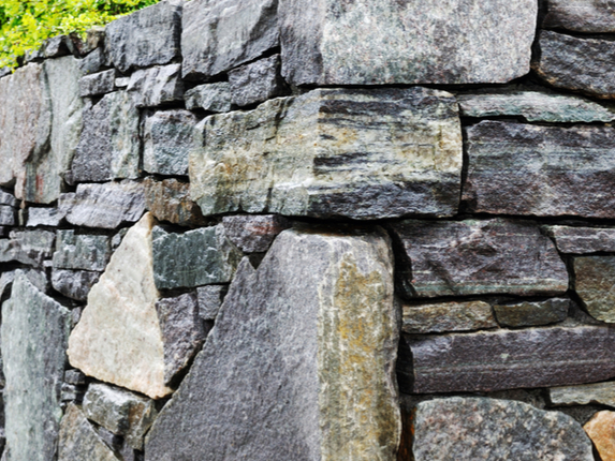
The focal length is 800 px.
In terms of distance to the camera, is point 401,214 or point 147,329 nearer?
point 401,214

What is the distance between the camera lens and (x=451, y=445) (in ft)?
6.80

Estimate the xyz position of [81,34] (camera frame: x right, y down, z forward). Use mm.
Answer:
(-908, -787, 3139)

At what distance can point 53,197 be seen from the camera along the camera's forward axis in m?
3.28

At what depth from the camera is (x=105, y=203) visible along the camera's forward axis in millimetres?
2924

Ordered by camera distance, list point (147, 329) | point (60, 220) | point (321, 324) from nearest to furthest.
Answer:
1. point (321, 324)
2. point (147, 329)
3. point (60, 220)

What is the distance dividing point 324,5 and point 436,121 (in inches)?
16.1

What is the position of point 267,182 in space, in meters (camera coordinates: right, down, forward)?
(-0.11, -0.13, 2.18)

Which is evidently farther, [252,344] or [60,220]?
[60,220]

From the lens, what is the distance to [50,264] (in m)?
3.27

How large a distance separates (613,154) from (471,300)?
0.56 metres

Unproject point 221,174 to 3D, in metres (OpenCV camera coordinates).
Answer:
(-0.25, -0.17, 2.33)

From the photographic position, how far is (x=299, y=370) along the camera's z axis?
2041 millimetres

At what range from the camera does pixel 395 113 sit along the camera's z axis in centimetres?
205

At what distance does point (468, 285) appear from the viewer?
2116 mm

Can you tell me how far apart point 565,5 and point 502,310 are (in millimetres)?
836

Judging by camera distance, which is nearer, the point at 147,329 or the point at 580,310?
the point at 580,310

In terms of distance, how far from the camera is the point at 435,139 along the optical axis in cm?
207

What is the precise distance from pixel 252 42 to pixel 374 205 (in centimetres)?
63

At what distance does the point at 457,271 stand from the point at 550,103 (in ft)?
1.72

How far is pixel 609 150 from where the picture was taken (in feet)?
7.31

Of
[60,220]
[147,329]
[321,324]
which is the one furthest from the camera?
[60,220]

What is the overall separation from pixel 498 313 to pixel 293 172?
25.8 inches
